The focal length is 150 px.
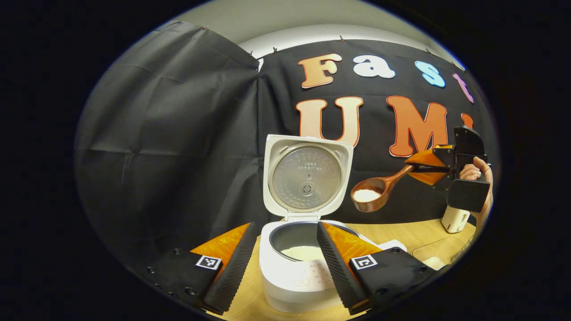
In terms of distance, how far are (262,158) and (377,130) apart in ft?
2.04

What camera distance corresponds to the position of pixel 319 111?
0.67 m

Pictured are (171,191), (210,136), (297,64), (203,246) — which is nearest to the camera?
(203,246)

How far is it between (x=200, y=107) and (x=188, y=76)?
0.23 meters

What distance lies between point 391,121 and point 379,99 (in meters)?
0.14

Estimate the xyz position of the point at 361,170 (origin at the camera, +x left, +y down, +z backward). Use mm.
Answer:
(-344, 44, -583)

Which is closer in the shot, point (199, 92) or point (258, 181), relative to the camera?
point (199, 92)

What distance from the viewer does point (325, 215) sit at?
0.70 m

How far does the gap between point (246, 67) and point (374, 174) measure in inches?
45.86

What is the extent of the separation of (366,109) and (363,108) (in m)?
0.01

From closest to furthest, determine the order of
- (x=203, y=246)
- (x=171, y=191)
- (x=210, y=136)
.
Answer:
(x=203, y=246) < (x=171, y=191) < (x=210, y=136)

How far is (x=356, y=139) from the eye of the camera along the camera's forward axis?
0.58m

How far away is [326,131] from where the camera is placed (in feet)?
2.16

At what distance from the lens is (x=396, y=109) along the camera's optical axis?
1.479 ft

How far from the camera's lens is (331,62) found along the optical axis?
63.3 centimetres

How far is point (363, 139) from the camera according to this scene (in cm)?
56.4

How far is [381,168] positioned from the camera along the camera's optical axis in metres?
0.53

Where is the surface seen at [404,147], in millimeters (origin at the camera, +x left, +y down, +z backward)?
(-519, -71, -457)

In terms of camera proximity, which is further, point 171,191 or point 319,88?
point 319,88

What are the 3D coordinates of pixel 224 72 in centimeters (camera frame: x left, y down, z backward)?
(37.7, -62.8, -65.5)

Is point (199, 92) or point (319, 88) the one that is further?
point (319, 88)

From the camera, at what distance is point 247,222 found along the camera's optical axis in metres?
0.70

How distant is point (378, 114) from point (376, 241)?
0.65 m
